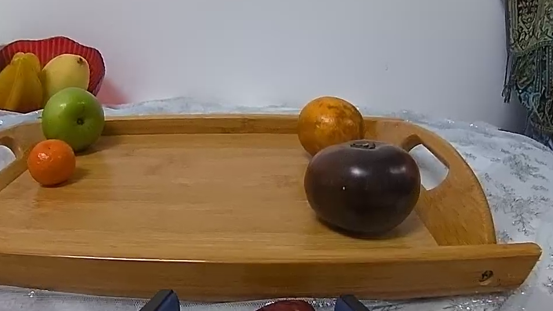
With the least rotation, the arm should get the green apple off the edge of the image. Should the camera yaw left or right?
=> right
If I tell a helper to swap the green apple with the dark purple fruit near 359,185, in which direction would they carry the green apple across the image, right or left?
=> right
Would the dark purple fruit near 359,185 take up less of the picture if it were relocated to the green apple's position?
=> yes
